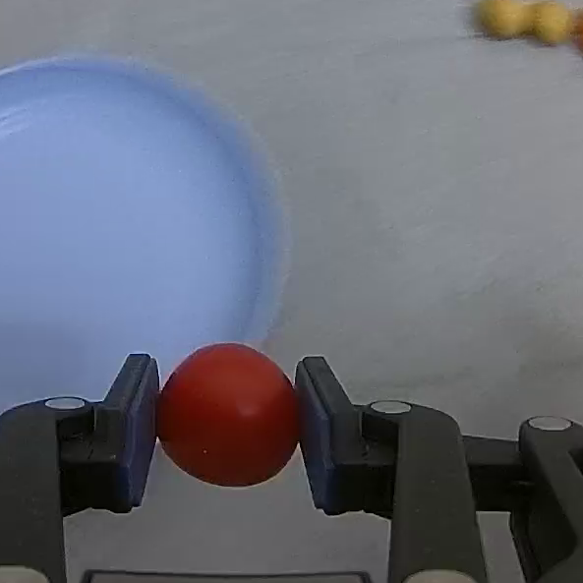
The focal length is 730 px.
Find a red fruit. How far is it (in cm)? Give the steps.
Position in the image: (227, 413)
Opposite edges: (229, 343), (229, 487)
Apparent size = 487 - 343 = 144 px
Physical size ≈ 2.7 cm
Distance = focal length · physical size / apparent size = 730 · 2.7 / 144 = 13.7 cm
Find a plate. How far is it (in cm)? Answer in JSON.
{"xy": [54, 139], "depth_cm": 35.2}
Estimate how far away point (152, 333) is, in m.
0.311
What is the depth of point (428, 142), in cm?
36.2
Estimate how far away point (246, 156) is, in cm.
33.0
